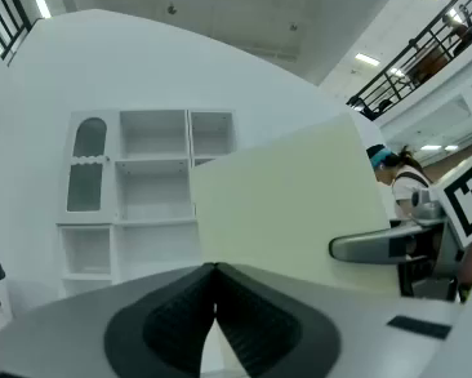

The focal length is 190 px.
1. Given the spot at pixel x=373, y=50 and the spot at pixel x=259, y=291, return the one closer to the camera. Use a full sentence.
Looking at the spot at pixel x=373, y=50 and the spot at pixel x=259, y=291, what sits nearer the lens is the spot at pixel x=259, y=291.
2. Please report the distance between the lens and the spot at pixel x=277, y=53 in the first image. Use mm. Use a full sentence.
Relative to the camera, the spot at pixel x=277, y=53 in the first image sits at a depth of 4556 mm.
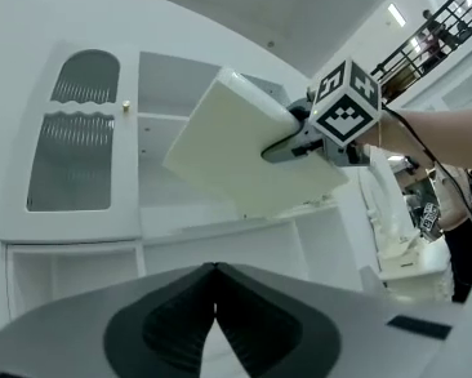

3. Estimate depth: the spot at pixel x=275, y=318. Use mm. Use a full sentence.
The distance from the camera to the spot at pixel x=275, y=318 comes out to 71 mm.
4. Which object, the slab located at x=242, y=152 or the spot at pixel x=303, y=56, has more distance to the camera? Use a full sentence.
Between the spot at pixel x=303, y=56 and the slab located at x=242, y=152, the one that lies farther from the camera is the spot at pixel x=303, y=56.
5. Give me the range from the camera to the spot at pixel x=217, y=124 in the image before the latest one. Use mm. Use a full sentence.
The camera is separated from the spot at pixel x=217, y=124 in the image before the latest one by 1181 mm.
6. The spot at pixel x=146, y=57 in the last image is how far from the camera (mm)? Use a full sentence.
The estimated depth of the spot at pixel x=146, y=57 in the last image from the camera is 545 mm.
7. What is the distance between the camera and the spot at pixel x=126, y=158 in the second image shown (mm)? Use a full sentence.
In camera coordinates, the spot at pixel x=126, y=158 in the second image shown has a depth of 382 mm.
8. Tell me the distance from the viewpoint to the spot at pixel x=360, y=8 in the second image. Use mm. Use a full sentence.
Seen from the camera, the spot at pixel x=360, y=8 in the second image lies at a depth of 3079 mm.
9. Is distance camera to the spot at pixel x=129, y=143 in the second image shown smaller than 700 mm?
Yep
